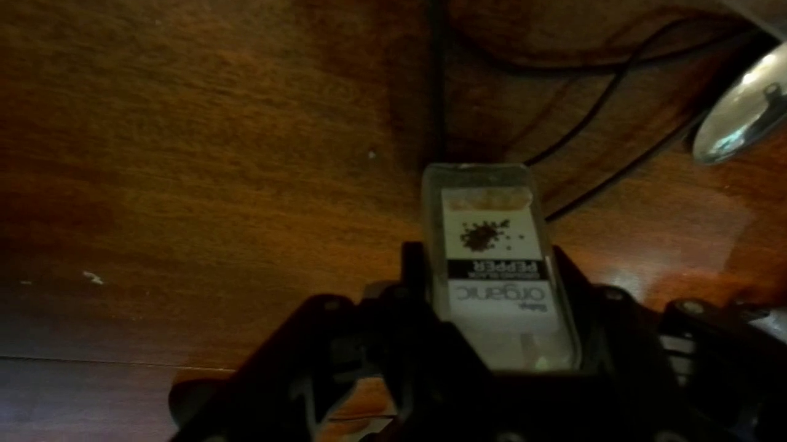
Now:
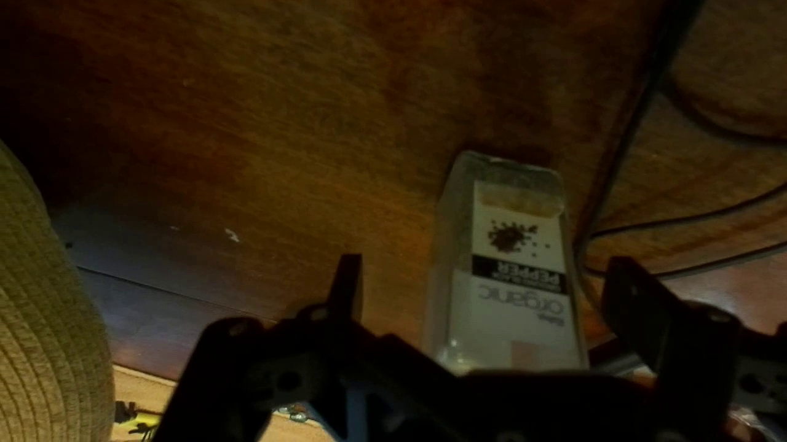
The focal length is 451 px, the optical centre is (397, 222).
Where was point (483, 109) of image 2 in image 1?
[296, 88]
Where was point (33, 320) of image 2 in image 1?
out of view
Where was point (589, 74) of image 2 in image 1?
[382, 34]
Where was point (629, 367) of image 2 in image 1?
hidden
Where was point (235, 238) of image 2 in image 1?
[97, 280]
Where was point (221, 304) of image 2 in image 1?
[112, 361]
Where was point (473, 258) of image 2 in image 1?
moved
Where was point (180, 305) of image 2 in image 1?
[67, 372]
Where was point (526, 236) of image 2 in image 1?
moved
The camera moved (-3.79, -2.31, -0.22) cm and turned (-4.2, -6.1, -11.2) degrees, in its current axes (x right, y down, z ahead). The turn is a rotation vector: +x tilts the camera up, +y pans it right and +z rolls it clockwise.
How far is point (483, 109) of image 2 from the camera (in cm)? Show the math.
Same point in image 1: (296, 88)
Lens distortion: small
Without the rotation = (296, 88) rotated by (4.2, 6.1, 11.2) degrees = (374, 41)
Shift in x = 374 - 483 = -109 px
Pixels from centre = 374 - 397 = -23 px
Depth = (focal length * move right - pixels from centre * move ahead) / shift = (451 * (-3.79) - (-23) * (-0.22)) / (-109) = (-1709.29 - 5.06) / (-109) = -1714.35 / (-109) = 15.7 cm
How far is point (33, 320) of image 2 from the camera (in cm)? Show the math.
Same point in image 1: out of view, so can't triangulate
Depth by eye ≈ 14.5 cm
